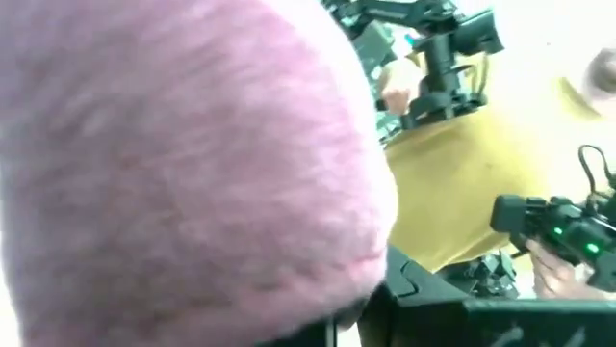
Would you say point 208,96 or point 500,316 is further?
point 208,96

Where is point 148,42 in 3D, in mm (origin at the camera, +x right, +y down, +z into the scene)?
(-31, -25, 59)

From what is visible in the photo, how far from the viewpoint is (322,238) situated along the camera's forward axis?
6.3 centimetres

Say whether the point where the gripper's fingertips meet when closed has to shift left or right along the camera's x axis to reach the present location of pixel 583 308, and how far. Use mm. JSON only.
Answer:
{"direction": "right", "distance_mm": 21}

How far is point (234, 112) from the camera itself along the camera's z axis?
2.38 inches

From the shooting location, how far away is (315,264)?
0.207 feet

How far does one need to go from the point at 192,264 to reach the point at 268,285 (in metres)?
0.015

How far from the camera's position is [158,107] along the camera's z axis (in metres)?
0.059

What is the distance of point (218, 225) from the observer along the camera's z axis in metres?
0.060

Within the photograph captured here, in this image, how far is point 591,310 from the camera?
3.5 centimetres

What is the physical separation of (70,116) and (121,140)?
0.011 metres

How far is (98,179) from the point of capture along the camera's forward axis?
0.200ft

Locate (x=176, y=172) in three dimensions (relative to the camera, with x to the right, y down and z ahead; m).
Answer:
(-0.026, -0.001, 0.060)

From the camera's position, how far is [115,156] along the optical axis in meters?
0.060

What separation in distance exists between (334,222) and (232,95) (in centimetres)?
3.2

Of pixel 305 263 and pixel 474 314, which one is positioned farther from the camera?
pixel 305 263

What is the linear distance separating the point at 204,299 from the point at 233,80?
0.140ft

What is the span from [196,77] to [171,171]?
0.061 ft

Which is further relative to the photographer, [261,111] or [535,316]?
[261,111]

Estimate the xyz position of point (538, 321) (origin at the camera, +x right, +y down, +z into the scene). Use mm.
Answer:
(26, 17, 35)

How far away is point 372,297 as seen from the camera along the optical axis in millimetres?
69

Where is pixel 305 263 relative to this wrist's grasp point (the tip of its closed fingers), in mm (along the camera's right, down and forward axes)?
(-11, -2, -47)

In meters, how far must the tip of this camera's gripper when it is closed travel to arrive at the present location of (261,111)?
0.061
